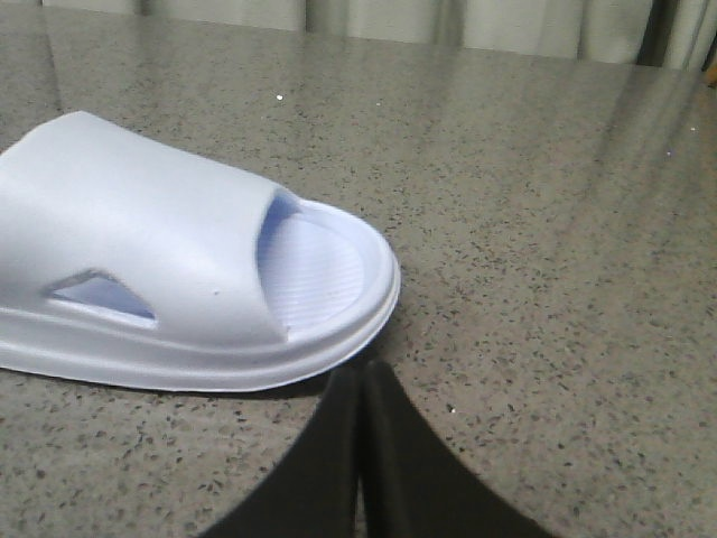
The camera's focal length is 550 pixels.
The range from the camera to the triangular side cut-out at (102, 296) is 17.0 centimeters.
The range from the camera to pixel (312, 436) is 8.5 centimeters.
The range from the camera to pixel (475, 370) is 19.3 centimeters.
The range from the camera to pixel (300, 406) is 17.3 centimeters.
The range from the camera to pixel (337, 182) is 30.1 centimeters.
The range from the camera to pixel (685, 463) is 16.9 centimeters.
